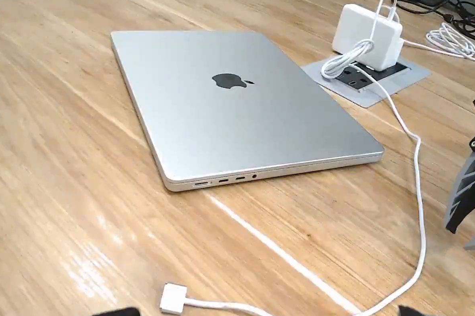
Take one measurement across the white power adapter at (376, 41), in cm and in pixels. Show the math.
Real span ≈ 10.4 cm
Endpoints: (337, 26), (400, 50)
Span in the image = √((400 − 337)² + (50 − 26)²) = 67 px
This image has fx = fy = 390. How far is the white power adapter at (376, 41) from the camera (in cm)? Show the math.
Distance = focal length × real span / span in the image = 390 × 10.4 / 67 = 60.5 cm
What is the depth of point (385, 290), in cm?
27.8
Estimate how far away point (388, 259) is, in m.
0.302
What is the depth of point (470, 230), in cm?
34.7
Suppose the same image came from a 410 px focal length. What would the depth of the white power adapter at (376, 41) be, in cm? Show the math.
Distance = focal length × real span / span in the image = 410 × 10.4 / 67 = 63.6 cm
